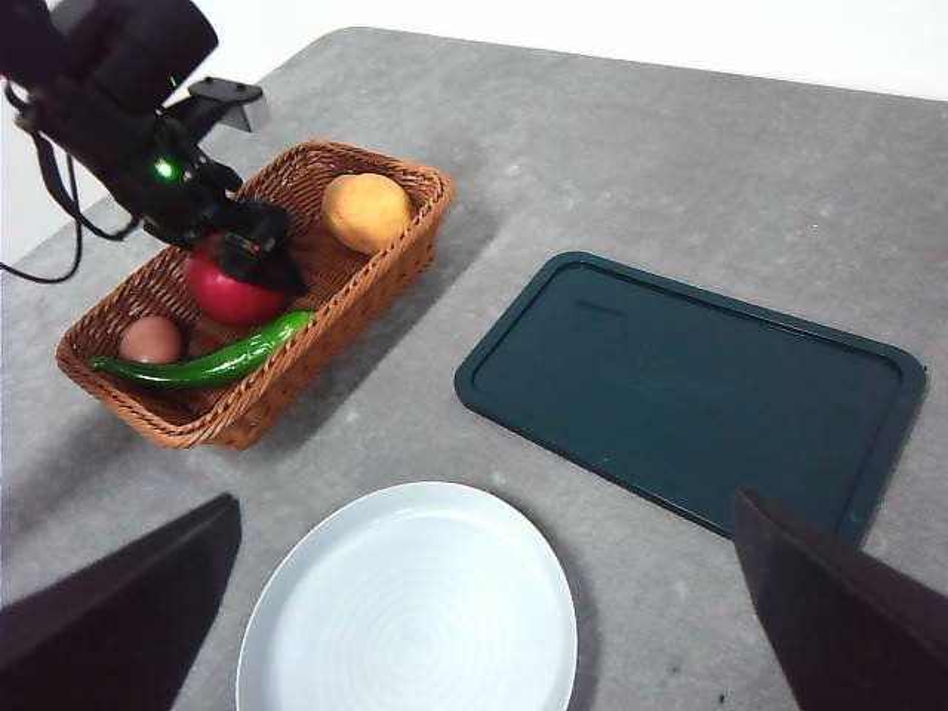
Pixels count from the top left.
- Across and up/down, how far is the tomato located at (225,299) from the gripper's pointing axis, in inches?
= 7.7 left, then 2.9 down
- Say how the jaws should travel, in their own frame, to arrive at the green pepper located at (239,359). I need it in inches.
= 7.1 left, then 4.3 down, then 13.8 forward
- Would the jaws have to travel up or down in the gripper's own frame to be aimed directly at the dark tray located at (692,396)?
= down
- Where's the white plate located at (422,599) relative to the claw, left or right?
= left
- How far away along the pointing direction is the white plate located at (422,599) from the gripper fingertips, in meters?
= 0.201
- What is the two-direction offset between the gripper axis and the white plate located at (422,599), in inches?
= 1.4 left, then 7.7 down
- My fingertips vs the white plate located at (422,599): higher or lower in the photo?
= Higher
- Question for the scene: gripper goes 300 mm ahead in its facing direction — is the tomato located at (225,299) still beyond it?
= Yes
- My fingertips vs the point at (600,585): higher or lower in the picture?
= Higher
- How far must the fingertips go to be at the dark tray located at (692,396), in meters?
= 0.332
